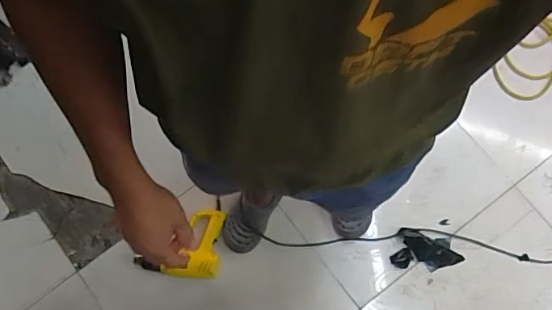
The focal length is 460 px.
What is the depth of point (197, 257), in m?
1.285
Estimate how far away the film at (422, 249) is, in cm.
135.3
